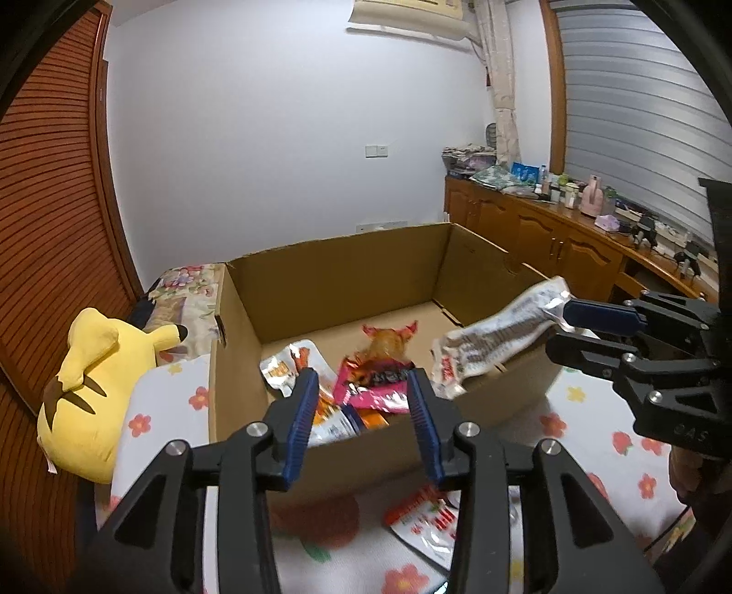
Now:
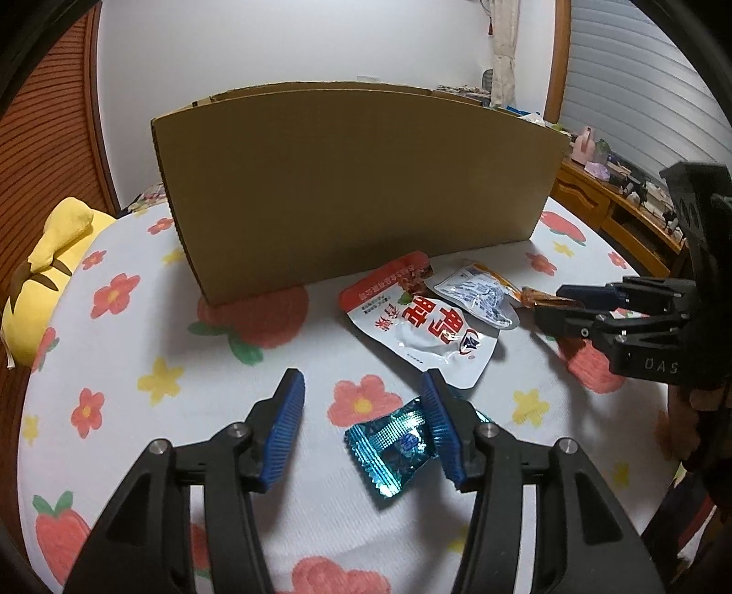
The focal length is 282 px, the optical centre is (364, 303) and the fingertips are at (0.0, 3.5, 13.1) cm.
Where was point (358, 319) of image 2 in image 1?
[399, 529]
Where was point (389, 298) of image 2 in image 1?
[421, 510]
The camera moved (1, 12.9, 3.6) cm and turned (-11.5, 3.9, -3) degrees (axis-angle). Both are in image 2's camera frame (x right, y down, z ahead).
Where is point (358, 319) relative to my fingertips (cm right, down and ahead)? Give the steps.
In image 1: (399, 529)
Lens distortion: too large to triangulate
Depth ≈ 15.9 cm
Right of the camera = (x - centre x) * depth / focal length = (358 - 364) * 15.9 / 282 = -0.3 cm
Down from the camera = (y - centre y) * depth / focal length = (319 - 303) * 15.9 / 282 = 0.9 cm
Offset = (right, down, depth) - fingertips = (-0.3, 0.9, 15.9) - (0.0, 3.5, 13.1) = (-0.3, -2.6, 2.8) cm
Between the fingers? no
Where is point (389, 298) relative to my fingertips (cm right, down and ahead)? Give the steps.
In image 1: (421, 510)
Lens distortion: too large to triangulate
Depth ≈ 16.5 cm
Right of the camera = (x - centre x) * depth / focal length = (389 - 364) * 16.5 / 282 = 1.5 cm
Down from the camera = (y - centre y) * depth / focal length = (298 - 303) * 16.5 / 282 = -0.3 cm
Offset = (right, down, depth) - fingertips = (1.5, -0.3, 16.5) - (0.0, 3.5, 13.1) = (1.5, -3.8, 3.4) cm
Between the fingers? no
